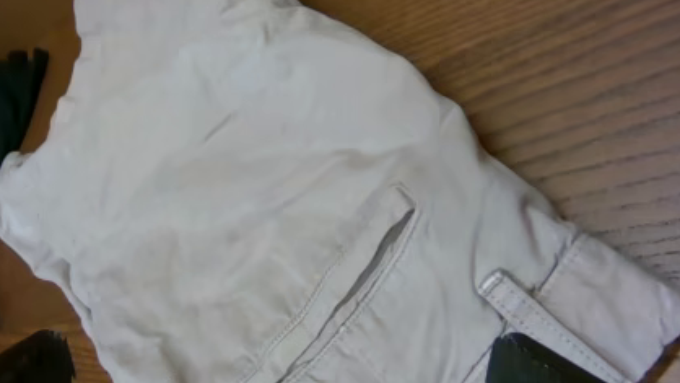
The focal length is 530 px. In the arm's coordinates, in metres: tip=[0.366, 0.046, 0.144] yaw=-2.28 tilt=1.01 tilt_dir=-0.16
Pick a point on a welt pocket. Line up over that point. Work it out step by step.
Welt pocket: at (332, 305)
Where the gripper would land: (530, 369)
Error right in the image ≈ -0.078 m
Error up in the image ≈ 0.028 m
Image right, in the arm's axes = (cos(yaw), sin(yaw)) = (cos(-2.28), sin(-2.28)) = (-0.651, -0.759)
Image up, in the arm's axes = (-sin(yaw), cos(yaw)) = (0.759, -0.651)
Move = error right · image right + error up · image up = -0.078 · (-0.651, -0.759) + 0.028 · (0.759, -0.651) = (0.072, 0.041) m
Target = tip + move = (0.366, 0.046) + (0.072, 0.041) = (0.438, 0.087) m
Length of the move = √(0.072² + 0.041²) = 0.083 m
Lined up to begin with (within 0.02 m)? 0.083 ≥ 0.02, so no
